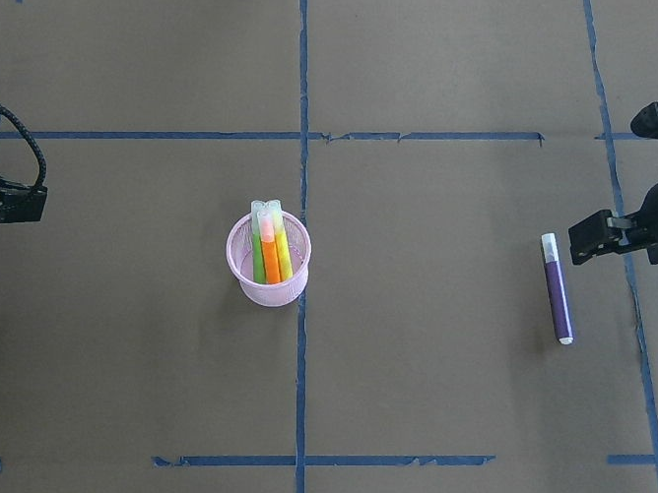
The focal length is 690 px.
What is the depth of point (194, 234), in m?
0.85
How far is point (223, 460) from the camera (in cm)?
75.7
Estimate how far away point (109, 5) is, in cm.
96.9
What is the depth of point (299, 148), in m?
0.89
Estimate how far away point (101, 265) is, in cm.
83.3
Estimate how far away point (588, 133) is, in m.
0.90
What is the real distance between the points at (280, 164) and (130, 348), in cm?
29.1
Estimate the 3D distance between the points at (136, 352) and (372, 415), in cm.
28.0
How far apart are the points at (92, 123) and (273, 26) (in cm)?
27.9
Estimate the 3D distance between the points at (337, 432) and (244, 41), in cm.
52.8
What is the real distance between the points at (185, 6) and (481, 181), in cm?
47.9
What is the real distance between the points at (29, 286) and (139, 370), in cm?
17.1
